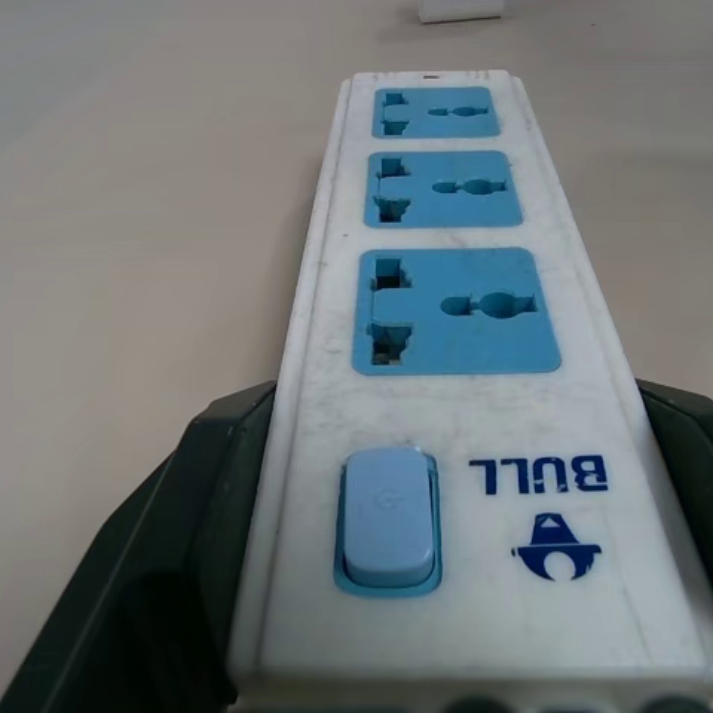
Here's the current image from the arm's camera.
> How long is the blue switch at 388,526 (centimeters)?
1.8
